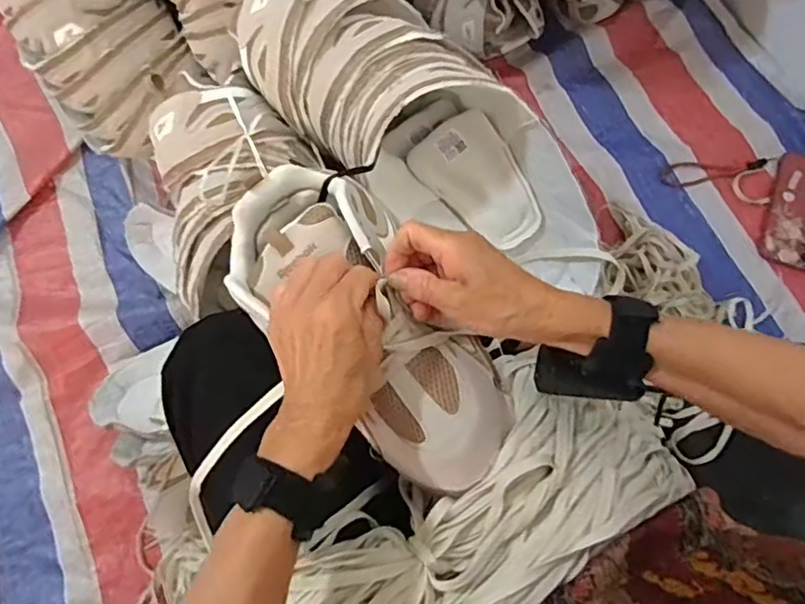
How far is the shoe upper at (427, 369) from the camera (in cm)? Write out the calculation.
Opposite edges: (248, 190), (497, 455)
Real size ≈ 26.0 cm
Size in pixels = √((497 - 248)² + (455 - 190)²) = 364 px
Focal length ≈ 590 px
Distance from the camera = focal length · real size / size in pixels = 590 · 26.0 / 364 = 42.1 cm
